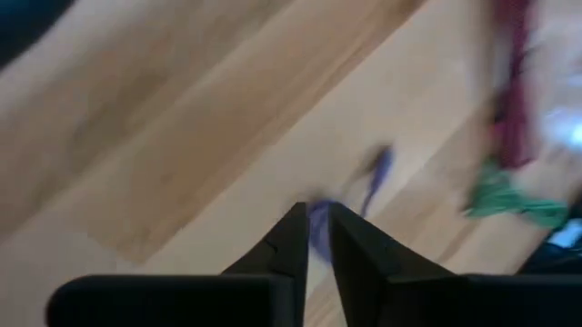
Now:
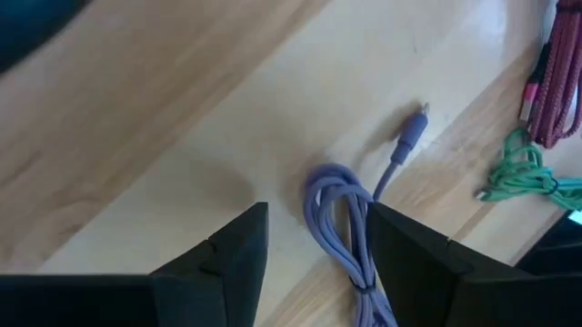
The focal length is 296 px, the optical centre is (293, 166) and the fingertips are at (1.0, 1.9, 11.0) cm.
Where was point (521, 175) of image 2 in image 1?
[499, 195]
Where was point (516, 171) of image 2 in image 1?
[495, 192]
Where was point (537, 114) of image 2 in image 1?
[507, 146]
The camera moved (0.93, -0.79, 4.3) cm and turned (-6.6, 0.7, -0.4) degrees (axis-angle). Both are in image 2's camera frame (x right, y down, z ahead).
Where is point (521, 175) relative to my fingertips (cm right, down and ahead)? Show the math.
Match in image 1: (499, 195)
Lens distortion: small
With the camera's turn undone = (499, 195) rotated by (6.6, -0.7, 0.4) degrees = (493, 162)
Parallax in x = 493 − 521 = -28 px
Pixels from centre = 493 − 293 = 200 px
Depth = (focal length × move right − pixels from centre × move ahead) ÷ parallax = (296 × 0.93 − 200 × 4.3) ÷ (-28) = (275.28 − 860) ÷ (-28) = -584.72 ÷ (-28) = 20.9 cm
Right of the camera ≈ 16.4 cm
Down from the camera ≈ 0.7 cm
From the fingertips = (right, down, depth) − fingertips = (16.4, 0.7, 20.9) − (1.0, 1.9, 11.0) = (15.4, -1.2, 9.9) cm
Between the fingers? no
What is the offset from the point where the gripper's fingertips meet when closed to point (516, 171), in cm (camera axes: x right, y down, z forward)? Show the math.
Match in image 1: (495, 192)
Lens distortion: small
With the camera's turn undone = (495, 192) rotated by (6.6, -0.7, 0.4) degrees = (489, 159)
Parallax in x = 489 − 516 = -27 px
Pixels from centre = 489 − 293 = 196 px
Depth = (focal length × move right − pixels from centre × move ahead) ÷ parallax = (296 × 0.93 − 196 × 4.3) ÷ (-27) = (275.28 − 842.8) ÷ (-27) = -567.52 ÷ (-27) = 21.0 cm
Right of the camera ≈ 16.1 cm
Down from the camera ≈ 0.3 cm
From the fingertips = (right, down, depth) − fingertips = (16.1, 0.3, 21.0) − (1.0, 1.9, 11.0) = (15.1, -1.6, 10.0) cm
Between the fingers? no
